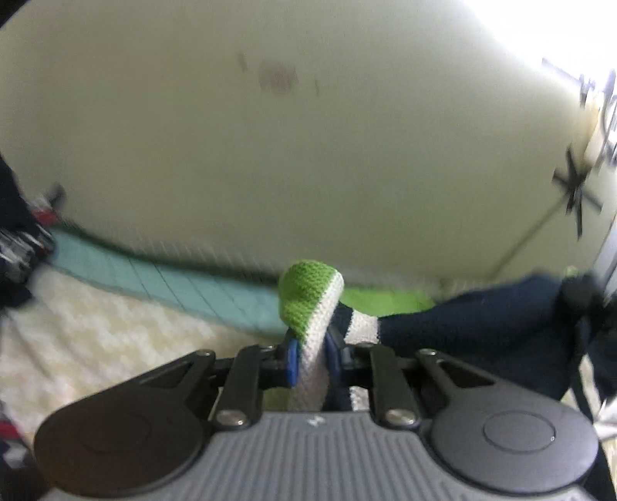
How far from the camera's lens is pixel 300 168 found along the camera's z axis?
0.27 m

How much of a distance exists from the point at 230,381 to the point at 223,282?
0.20 metres

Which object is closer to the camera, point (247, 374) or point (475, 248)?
point (247, 374)

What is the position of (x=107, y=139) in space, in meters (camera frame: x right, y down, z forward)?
(-0.215, -0.132, 0.225)

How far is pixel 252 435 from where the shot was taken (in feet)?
0.18

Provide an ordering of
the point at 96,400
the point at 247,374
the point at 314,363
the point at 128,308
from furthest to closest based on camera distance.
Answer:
the point at 128,308 → the point at 314,363 → the point at 247,374 → the point at 96,400

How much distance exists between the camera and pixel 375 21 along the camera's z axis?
204 mm

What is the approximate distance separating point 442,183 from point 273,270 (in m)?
0.21

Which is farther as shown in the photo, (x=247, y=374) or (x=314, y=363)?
(x=314, y=363)

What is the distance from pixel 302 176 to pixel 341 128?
62 mm

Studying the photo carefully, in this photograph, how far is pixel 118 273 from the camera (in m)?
0.23

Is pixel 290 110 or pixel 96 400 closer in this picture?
pixel 96 400

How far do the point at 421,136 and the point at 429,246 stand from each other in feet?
0.44

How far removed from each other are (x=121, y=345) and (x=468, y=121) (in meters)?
0.39

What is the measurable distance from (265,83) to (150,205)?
171 millimetres

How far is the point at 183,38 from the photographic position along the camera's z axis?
0.19m

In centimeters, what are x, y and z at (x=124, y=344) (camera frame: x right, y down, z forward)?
(-13.2, 5.4, 16.6)

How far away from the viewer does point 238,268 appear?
27.9cm

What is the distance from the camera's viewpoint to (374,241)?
0.32 metres

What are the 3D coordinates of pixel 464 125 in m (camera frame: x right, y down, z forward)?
(0.166, -0.156, 0.263)

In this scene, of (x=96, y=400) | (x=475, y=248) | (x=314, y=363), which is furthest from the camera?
(x=475, y=248)

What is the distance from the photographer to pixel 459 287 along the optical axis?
338 mm

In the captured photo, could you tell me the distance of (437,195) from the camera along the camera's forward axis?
303 mm
